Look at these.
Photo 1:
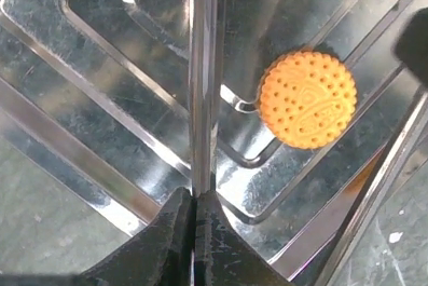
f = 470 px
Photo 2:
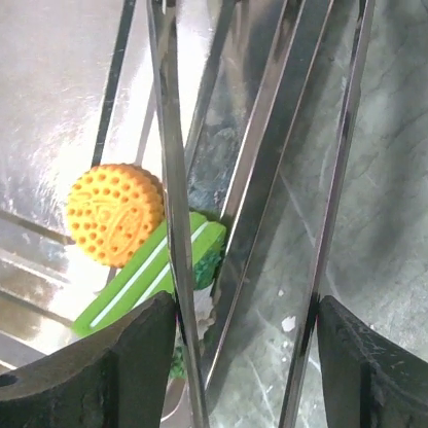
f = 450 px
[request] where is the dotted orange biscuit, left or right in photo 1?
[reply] right
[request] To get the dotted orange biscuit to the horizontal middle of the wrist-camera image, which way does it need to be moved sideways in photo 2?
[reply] right
